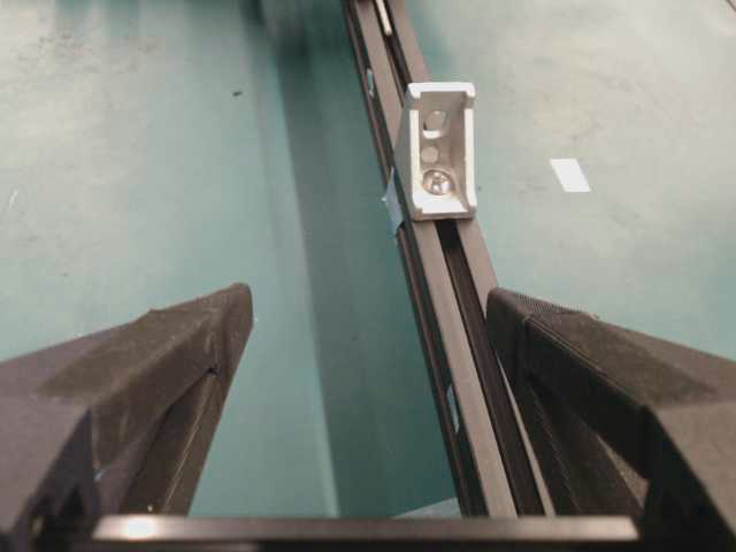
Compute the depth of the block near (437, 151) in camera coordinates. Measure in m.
Somewhere near 0.216 m.
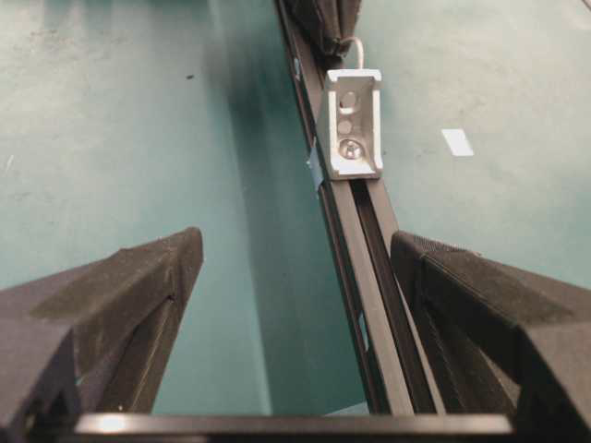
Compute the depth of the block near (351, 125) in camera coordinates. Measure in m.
Somewhere near 0.218 m.
